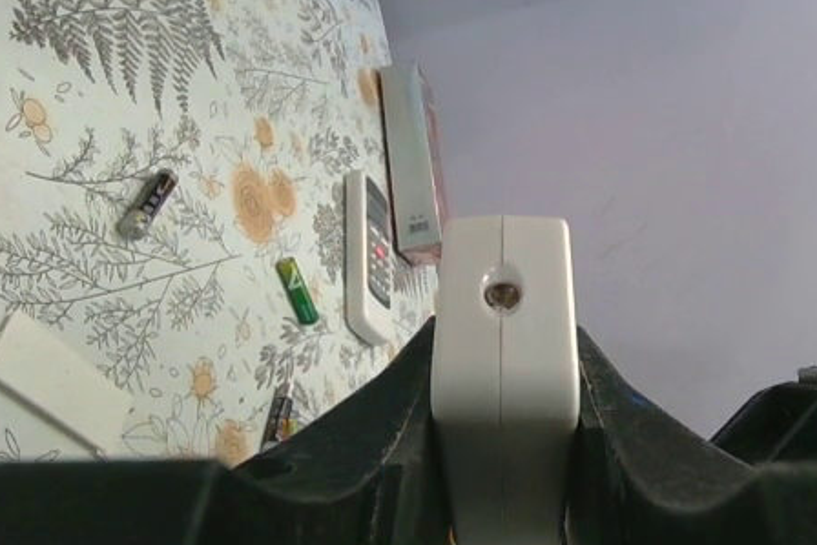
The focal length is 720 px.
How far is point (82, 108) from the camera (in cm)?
28.6
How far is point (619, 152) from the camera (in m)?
0.794
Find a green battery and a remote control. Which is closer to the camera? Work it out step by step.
Green battery: pixel (289, 270), depth ≈ 42.4 cm
Remote control: pixel (367, 206), depth ≈ 55.3 cm
Depths: 42.4 < 55.3
Closer to the camera: green battery
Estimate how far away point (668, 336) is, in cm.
79.8
